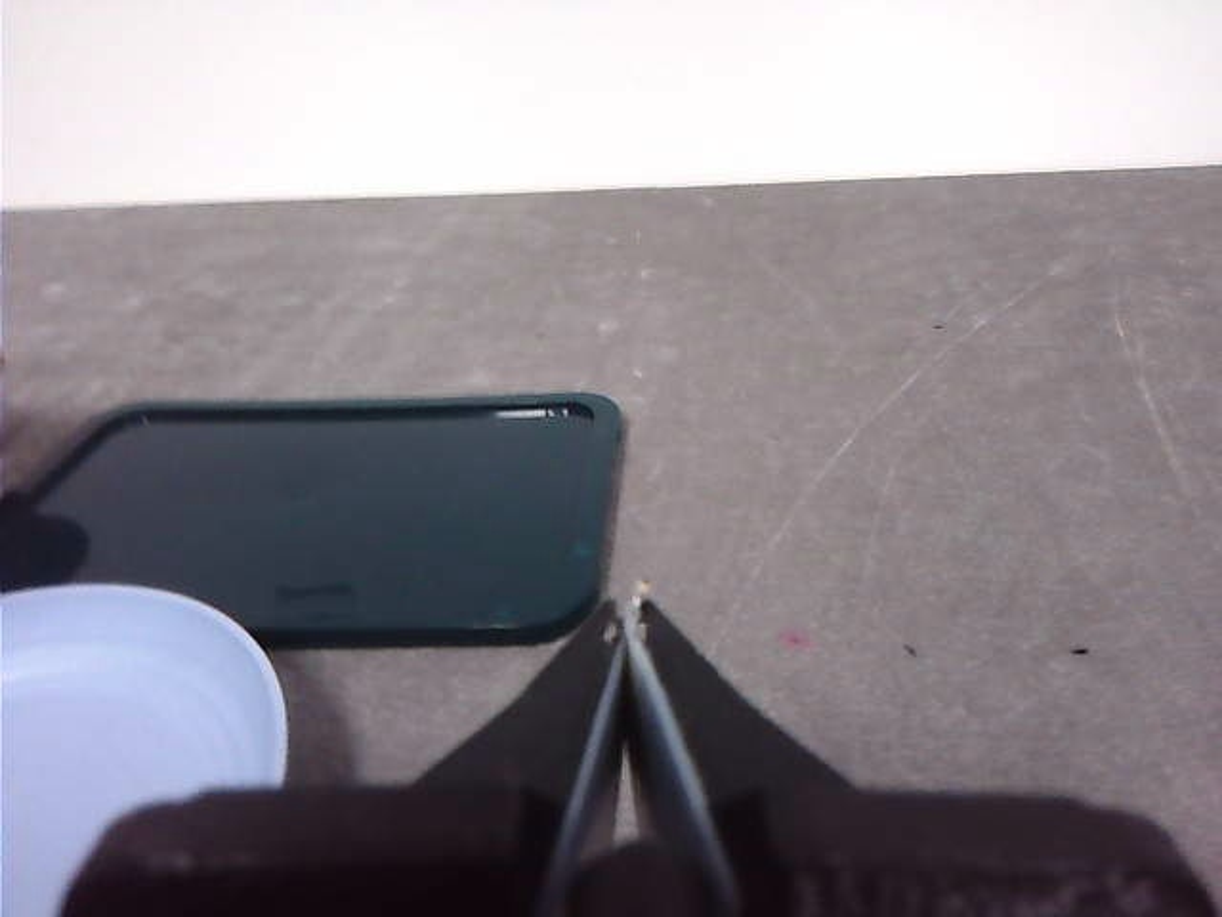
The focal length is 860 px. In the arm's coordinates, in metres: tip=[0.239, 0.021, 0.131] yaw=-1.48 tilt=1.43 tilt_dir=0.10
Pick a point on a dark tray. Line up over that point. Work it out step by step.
Dark tray: pixel (325, 514)
Where the gripper would land: below the picture
Offset right in the picture ~ -0.128 m
Offset up in the picture ~ 0.206 m
Picture right, in the arm's axes = (cos(yaw), sin(yaw)) = (cos(-1.48), sin(-1.48)) = (0.091, -0.996)
Picture up, in the arm's axes = (-sin(yaw), cos(yaw)) = (0.996, 0.091)
Move = offset right * picture right + offset up * picture up = -0.128 * (0.091, -0.996) + 0.206 * (0.996, 0.091) = (0.194, 0.146) m
Goal = tip + move = (0.239, 0.021) + (0.194, 0.146) = (0.433, 0.167) m
Distance to move = sqrt(0.194**2 + 0.146**2) = 0.243 m
Lined up before the move (within 0.02 m)? 0.243 >= 0.02, so no
